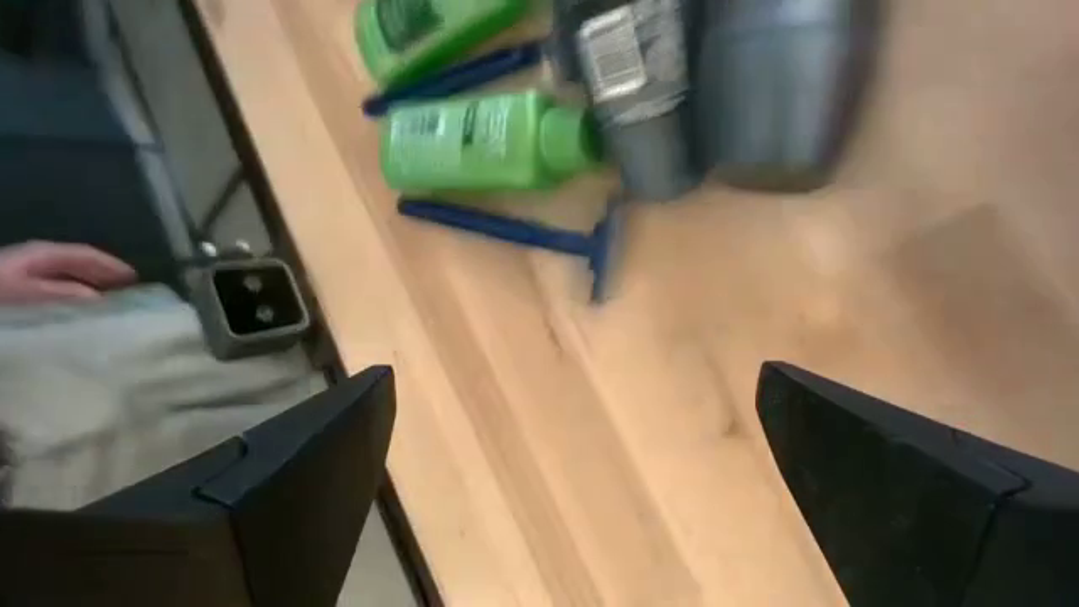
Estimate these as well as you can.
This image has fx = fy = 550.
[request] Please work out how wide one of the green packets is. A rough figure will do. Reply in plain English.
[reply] Something like 4 centimeters.
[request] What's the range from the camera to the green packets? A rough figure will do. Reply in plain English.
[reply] Maybe 21 centimeters.
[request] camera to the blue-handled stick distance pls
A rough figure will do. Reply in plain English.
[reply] I'd estimate 21 centimeters.
